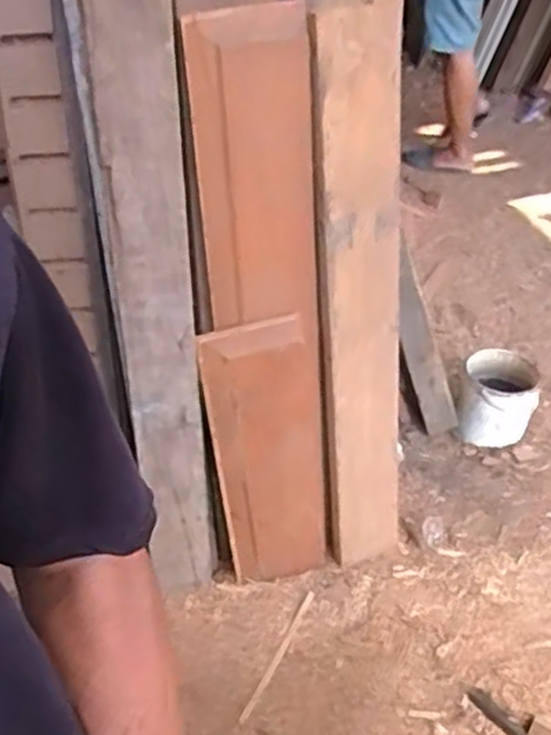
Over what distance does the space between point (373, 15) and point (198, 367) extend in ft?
1.957

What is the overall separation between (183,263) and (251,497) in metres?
0.486

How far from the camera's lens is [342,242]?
131.1cm

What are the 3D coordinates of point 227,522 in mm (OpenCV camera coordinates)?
(-92, 300, 1504)

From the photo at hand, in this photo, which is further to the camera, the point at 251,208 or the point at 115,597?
the point at 251,208

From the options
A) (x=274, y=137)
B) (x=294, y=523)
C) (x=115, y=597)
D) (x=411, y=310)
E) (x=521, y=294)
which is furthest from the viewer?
(x=521, y=294)

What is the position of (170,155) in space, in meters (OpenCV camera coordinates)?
(-0.149, -0.299, 1.129)

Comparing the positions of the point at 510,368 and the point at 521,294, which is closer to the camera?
the point at 510,368

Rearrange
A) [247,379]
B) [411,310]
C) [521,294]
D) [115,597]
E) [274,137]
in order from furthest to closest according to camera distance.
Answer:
[521,294]
[411,310]
[247,379]
[274,137]
[115,597]

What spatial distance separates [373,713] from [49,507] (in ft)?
4.060

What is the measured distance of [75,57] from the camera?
112.8cm

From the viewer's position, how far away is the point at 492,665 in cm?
145.5

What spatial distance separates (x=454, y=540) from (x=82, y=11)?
121.6 cm

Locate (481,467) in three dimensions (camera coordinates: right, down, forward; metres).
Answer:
(0.479, 0.235, 1.871)

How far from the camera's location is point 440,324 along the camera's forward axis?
236.5 centimetres

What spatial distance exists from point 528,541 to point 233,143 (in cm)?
105.8

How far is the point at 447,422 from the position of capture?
1.942 metres

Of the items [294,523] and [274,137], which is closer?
[274,137]

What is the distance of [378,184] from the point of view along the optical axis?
129.8 centimetres

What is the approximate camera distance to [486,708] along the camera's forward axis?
4.589 feet

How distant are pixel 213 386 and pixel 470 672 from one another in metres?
0.708

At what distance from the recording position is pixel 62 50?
114.4 centimetres

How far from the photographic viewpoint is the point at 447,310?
237.3cm
